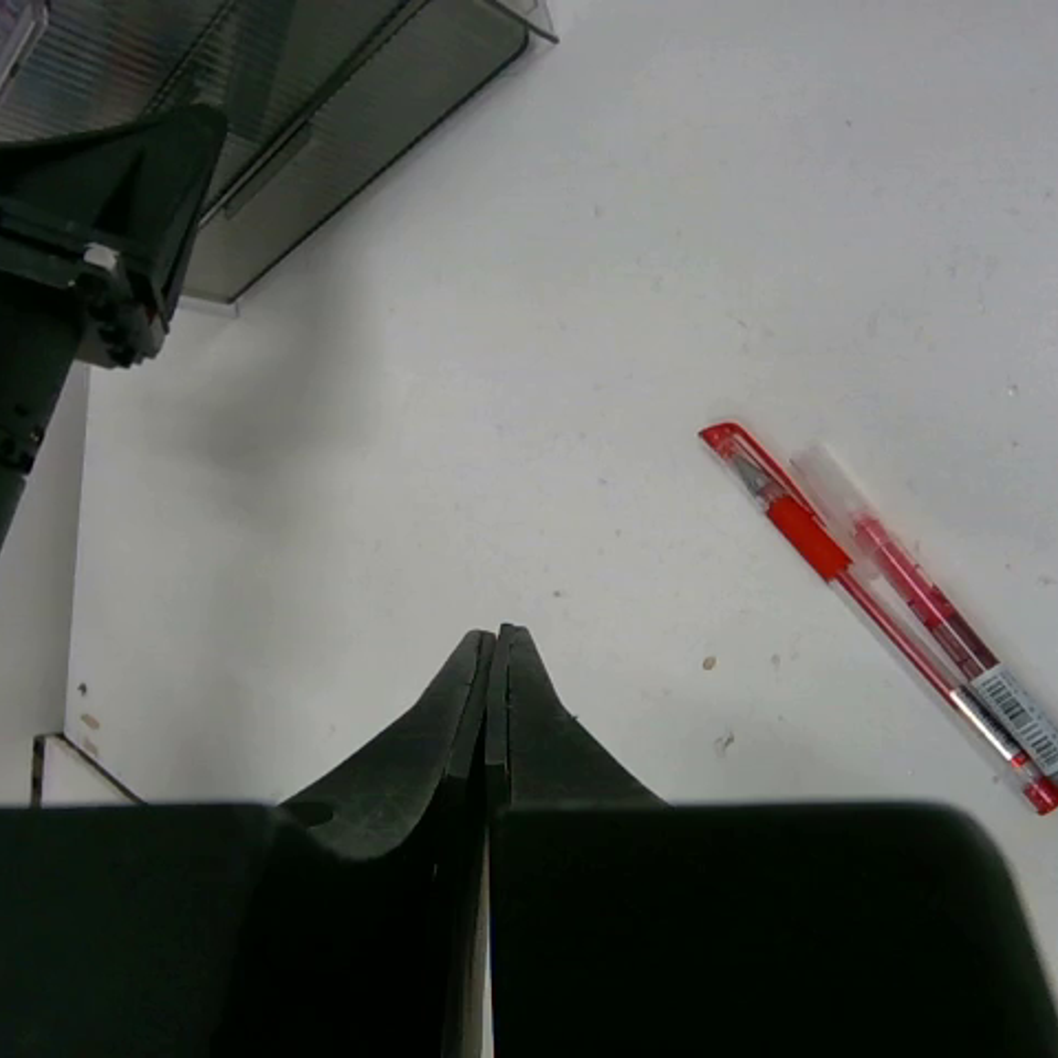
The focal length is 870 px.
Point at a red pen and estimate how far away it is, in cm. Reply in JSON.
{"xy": [774, 490], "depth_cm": 27.6}
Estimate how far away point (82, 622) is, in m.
0.638
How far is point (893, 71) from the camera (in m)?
0.258
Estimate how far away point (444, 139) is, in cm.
38.5
